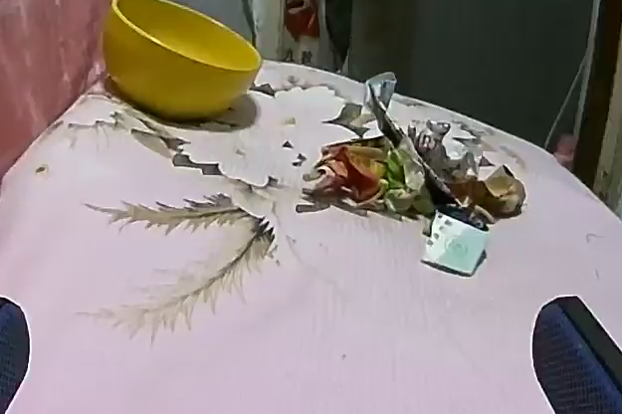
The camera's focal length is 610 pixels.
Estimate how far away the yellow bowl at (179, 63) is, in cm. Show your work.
Real span ~ 12.2 cm
Edges: (104, 29), (242, 92)
Span in pixels = sqrt((242 - 104)**2 + (92 - 29)**2) = 152 px
Distance from the camera = focal length * real span / span in pixels = 610 * 12.2 / 152 = 49.0 cm
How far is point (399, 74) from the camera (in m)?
1.434
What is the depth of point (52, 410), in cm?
20.3
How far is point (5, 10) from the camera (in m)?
0.375
